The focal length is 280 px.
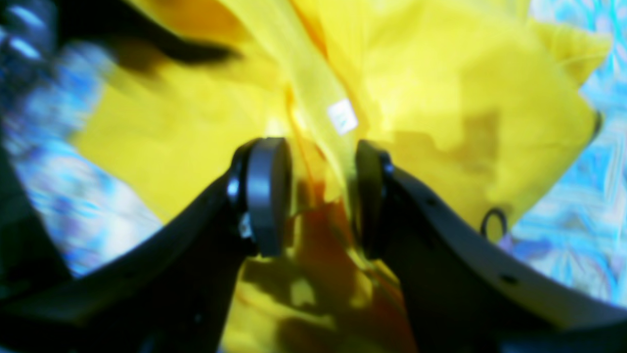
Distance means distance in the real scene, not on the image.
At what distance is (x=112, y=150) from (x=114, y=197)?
4.8cm

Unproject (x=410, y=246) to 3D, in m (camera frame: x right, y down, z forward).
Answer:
(0.028, 0.020, 0.081)

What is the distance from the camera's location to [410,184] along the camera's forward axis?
0.087 metres

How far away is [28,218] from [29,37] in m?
0.137

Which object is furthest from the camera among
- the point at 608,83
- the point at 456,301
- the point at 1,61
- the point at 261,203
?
the point at 1,61

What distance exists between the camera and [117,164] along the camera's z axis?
180 mm

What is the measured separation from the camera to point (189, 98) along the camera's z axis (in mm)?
175

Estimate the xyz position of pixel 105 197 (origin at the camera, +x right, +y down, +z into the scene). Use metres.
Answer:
(-0.156, 0.016, 0.211)

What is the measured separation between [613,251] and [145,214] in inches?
12.31

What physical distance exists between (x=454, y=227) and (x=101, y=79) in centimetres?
22.9

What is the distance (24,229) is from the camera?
0.721 ft

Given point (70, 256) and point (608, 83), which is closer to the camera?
point (608, 83)

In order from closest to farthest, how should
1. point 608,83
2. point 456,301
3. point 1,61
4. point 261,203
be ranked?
1. point 456,301
2. point 261,203
3. point 608,83
4. point 1,61

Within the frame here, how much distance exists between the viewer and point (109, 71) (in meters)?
0.184

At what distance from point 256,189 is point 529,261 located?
18.4cm

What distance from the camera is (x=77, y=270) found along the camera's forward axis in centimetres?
21.8

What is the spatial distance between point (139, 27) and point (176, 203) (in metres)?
0.113

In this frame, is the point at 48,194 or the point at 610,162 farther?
the point at 48,194

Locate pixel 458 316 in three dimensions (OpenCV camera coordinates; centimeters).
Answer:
(3.2, 3.0, 6.1)

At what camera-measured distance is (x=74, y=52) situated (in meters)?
0.204

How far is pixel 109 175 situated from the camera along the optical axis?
8.24 inches

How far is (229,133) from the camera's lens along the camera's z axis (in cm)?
17.2

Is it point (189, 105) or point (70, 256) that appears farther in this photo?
point (70, 256)
